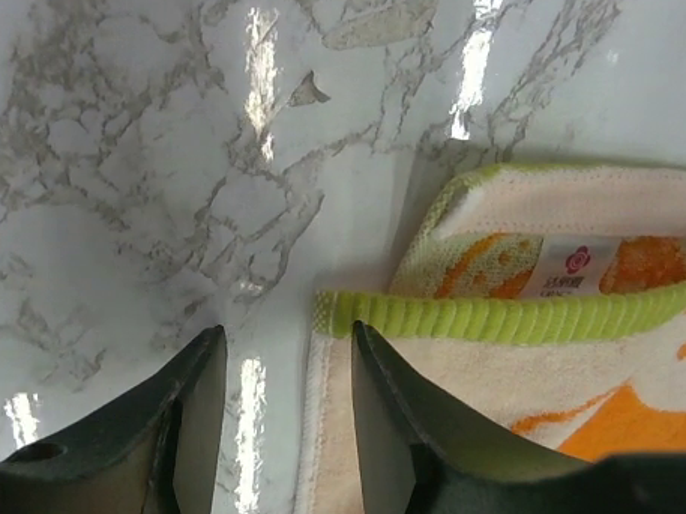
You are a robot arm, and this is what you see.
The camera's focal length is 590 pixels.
how much do we shift the wrist sideways to center the fingers on the cream towel near <646, 362>

right by 5.0 in

How far ahead along the tool axis is the cream towel near <646, 362> from the TCP?

1.0 in

